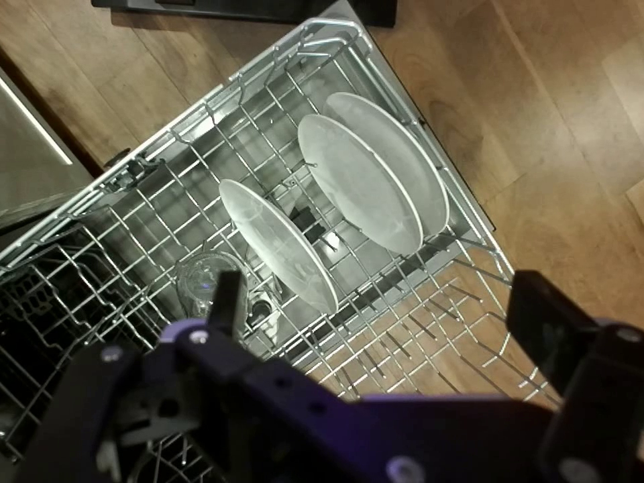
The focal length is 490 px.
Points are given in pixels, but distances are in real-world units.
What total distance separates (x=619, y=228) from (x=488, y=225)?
3.563ft

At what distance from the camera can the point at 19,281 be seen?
0.595 m

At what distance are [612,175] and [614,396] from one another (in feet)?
4.968

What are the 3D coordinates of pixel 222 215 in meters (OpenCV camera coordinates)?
(-0.131, -0.034, 0.635)

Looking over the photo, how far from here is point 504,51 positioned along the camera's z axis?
128.0 centimetres

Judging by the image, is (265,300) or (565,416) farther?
(265,300)

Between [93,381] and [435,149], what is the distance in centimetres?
47.6

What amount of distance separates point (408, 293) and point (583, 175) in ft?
3.026

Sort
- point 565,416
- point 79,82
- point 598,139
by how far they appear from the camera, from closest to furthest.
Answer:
point 565,416 < point 79,82 < point 598,139

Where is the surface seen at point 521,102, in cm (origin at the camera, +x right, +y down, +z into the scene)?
(51.2, -35.8, 131.4)

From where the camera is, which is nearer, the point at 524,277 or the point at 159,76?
the point at 524,277

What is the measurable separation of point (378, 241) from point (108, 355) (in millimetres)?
548

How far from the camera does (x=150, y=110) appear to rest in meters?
1.172

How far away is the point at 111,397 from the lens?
0.092 metres

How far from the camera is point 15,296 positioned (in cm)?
59.5

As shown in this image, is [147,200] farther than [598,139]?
No

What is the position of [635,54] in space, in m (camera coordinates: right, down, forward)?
(0.807, -0.484, 1.339)

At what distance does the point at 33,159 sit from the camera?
32.45 inches

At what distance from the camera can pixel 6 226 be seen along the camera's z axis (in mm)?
639

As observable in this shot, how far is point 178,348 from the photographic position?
0.362 ft

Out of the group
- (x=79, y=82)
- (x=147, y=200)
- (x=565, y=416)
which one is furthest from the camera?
(x=79, y=82)

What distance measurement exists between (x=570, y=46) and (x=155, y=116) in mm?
1062

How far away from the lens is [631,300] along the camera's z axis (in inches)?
58.93
